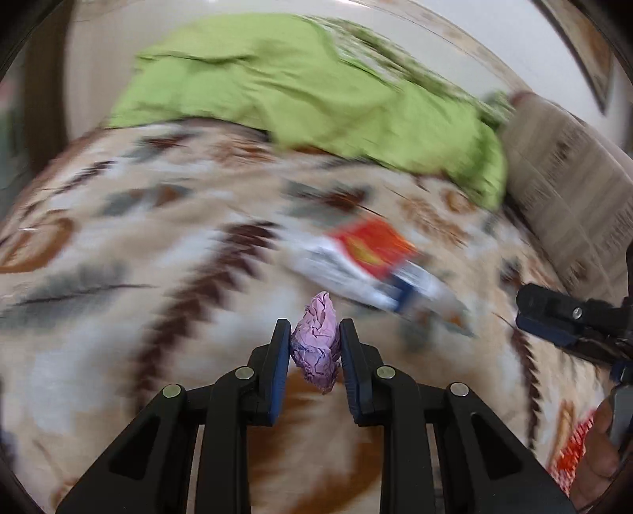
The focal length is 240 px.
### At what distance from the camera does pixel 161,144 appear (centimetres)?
I'd say 34.9cm.

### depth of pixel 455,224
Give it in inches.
That's 15.8in.

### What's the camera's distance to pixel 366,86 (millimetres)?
Somewhere near 430mm.

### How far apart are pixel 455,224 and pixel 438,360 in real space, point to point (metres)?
About 0.302m.

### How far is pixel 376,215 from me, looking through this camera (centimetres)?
34.3cm or so.

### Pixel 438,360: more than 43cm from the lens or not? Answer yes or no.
no

